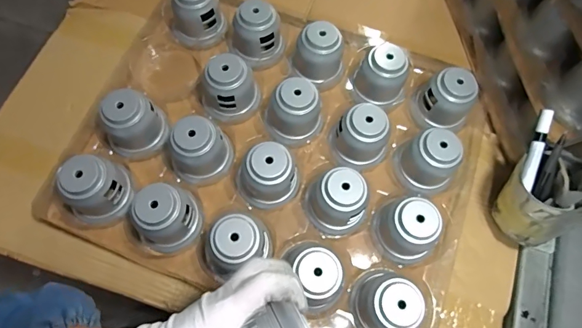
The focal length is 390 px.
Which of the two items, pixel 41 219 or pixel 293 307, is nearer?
pixel 293 307

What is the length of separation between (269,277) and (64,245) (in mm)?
401

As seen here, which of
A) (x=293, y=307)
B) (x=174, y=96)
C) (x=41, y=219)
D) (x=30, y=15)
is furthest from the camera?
(x=30, y=15)

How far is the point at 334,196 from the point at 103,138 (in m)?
0.366

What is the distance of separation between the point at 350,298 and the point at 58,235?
16.24 inches

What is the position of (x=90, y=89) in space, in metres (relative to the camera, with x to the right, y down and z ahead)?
(-0.320, -0.119, 0.621)

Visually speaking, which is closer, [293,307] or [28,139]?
[293,307]

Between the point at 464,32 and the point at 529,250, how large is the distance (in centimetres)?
37.3

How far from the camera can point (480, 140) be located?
1.947 ft

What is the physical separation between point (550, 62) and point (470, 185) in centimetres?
20.0

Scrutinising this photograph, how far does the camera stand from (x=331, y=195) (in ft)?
1.607

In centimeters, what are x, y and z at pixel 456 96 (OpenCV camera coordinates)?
(23.9, -9.7, 56.1)

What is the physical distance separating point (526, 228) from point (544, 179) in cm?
6.7

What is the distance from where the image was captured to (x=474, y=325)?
52.7 centimetres

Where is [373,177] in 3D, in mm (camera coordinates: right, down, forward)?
(126, 20, 594)

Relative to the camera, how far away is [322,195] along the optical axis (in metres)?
0.501

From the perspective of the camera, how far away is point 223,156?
0.570m

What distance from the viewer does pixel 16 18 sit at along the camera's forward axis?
5.241ft

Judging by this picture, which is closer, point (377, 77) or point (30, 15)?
point (377, 77)

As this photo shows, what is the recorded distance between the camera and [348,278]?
0.527 meters

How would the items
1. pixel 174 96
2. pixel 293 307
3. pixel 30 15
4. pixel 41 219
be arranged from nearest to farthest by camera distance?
pixel 293 307 < pixel 41 219 < pixel 174 96 < pixel 30 15

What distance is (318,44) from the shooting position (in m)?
0.579

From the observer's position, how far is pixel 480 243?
562 mm
